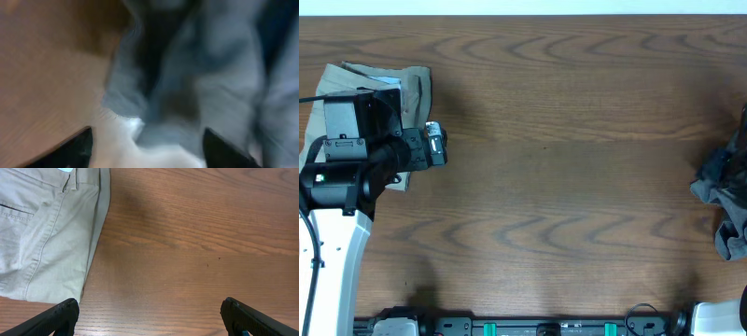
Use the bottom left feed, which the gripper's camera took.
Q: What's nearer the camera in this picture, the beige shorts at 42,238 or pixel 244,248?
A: That would be the beige shorts at 42,238.
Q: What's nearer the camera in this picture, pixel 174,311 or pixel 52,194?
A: That would be pixel 52,194.
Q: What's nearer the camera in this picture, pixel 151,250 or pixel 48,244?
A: That would be pixel 48,244.
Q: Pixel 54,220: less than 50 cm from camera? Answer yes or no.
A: Yes.
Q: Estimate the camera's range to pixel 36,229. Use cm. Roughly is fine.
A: Maybe 25 cm.
